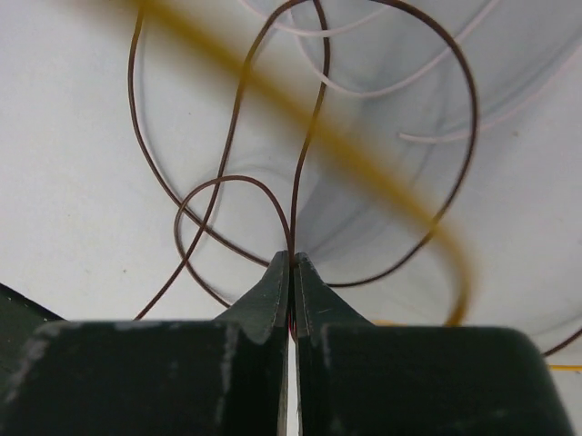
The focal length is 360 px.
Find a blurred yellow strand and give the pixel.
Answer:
(364, 167)

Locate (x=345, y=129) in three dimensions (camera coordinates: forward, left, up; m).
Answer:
(0.131, -0.018, 0.033)

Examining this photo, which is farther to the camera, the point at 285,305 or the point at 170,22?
the point at 170,22

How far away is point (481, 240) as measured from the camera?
136mm

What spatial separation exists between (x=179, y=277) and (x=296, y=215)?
0.230 feet

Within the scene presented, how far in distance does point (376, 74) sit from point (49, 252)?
0.186 m

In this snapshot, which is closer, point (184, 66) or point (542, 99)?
point (542, 99)

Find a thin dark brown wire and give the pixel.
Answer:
[309, 136]

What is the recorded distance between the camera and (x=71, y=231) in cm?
17.9

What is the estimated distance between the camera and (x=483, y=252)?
13.8 centimetres

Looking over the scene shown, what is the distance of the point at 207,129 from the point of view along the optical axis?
0.142 meters

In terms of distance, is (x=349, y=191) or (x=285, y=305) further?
(x=349, y=191)

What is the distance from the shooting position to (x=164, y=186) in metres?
0.156

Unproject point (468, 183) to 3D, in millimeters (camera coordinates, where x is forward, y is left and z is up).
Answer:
(129, -63, 13)

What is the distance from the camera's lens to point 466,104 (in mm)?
119

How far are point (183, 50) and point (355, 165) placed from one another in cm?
7.8

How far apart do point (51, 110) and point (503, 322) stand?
215 millimetres

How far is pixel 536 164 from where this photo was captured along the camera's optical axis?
122 millimetres

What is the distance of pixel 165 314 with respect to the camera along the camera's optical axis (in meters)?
0.188
